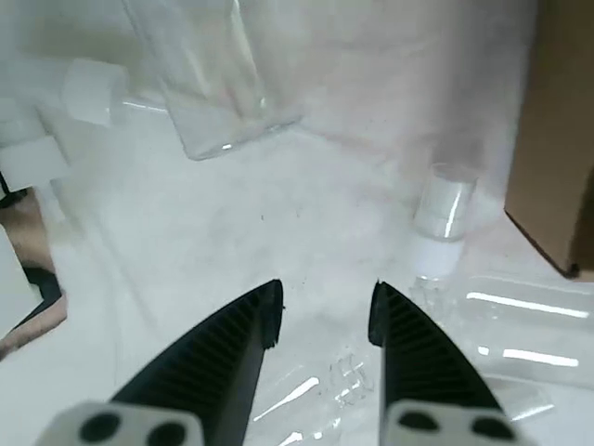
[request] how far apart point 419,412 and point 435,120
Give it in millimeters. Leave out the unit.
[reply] 114
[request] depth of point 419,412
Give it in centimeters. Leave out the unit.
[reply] 7.7
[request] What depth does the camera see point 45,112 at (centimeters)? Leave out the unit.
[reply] 16.7
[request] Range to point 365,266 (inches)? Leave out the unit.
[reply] 7.5
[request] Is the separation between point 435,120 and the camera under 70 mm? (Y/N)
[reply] N
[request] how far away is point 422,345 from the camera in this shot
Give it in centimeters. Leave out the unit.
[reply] 10.1
